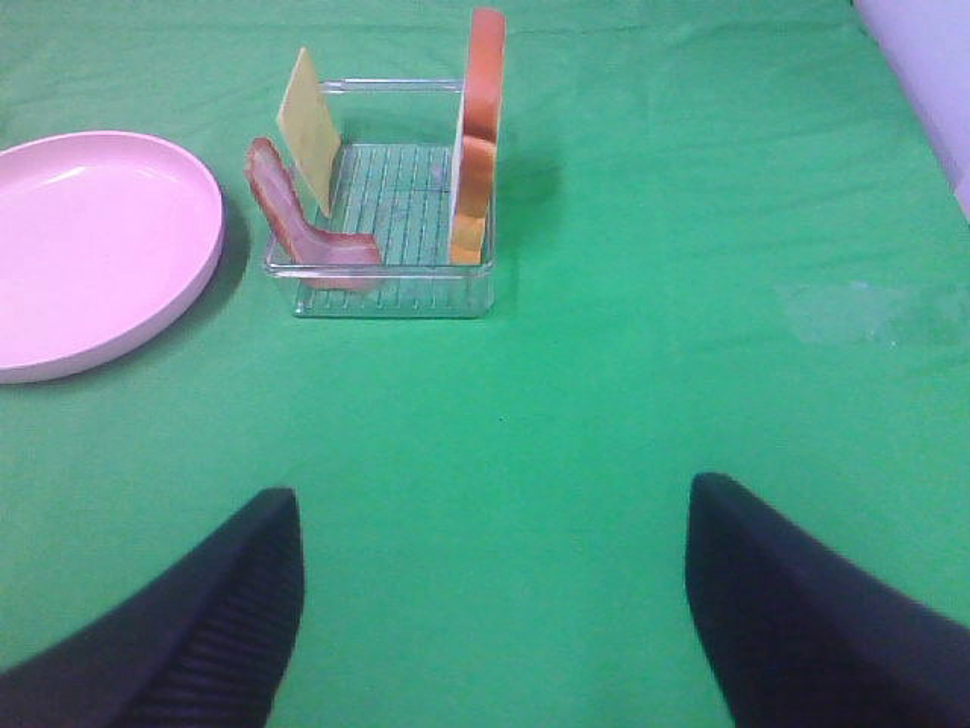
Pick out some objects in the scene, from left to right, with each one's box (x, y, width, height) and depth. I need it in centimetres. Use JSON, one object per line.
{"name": "pink oval tray", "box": [0, 132, 223, 250], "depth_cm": 49.5}
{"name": "beige flat block", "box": [277, 49, 64, 168], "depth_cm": 50.2}
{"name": "orange brown block", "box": [450, 8, 55, 256], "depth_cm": 40.0}

